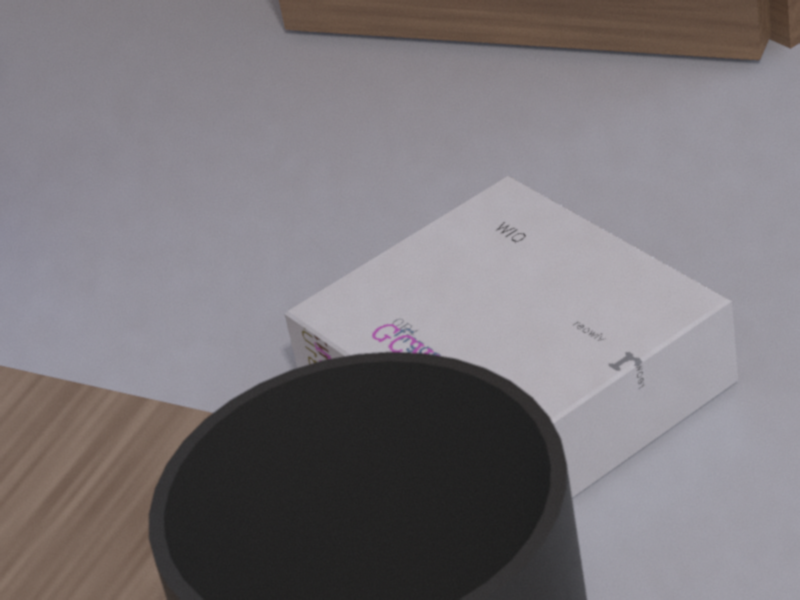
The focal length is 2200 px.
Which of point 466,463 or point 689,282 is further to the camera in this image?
point 689,282

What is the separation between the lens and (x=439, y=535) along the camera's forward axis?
0.47 meters

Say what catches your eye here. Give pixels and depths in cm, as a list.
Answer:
- box [539,320]: 54.3 cm

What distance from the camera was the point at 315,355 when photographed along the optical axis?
56.0cm

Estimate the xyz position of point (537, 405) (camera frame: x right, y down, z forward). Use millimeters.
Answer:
(26, 20, 422)

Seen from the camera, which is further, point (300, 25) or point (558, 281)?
point (300, 25)

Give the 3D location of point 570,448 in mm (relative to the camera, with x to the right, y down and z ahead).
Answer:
(40, 35, 522)

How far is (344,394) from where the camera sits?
446 millimetres

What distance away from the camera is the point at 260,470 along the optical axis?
1.469ft

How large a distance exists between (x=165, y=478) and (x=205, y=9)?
0.35 meters

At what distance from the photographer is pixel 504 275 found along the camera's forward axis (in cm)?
55.9

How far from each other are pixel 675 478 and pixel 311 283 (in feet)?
0.44

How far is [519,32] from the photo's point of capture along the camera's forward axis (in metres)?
0.69

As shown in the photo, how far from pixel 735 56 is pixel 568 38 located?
53mm

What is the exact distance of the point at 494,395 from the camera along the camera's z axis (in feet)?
1.41

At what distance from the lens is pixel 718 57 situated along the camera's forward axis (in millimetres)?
669

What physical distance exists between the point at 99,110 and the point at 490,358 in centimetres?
22.1

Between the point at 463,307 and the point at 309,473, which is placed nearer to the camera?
the point at 309,473
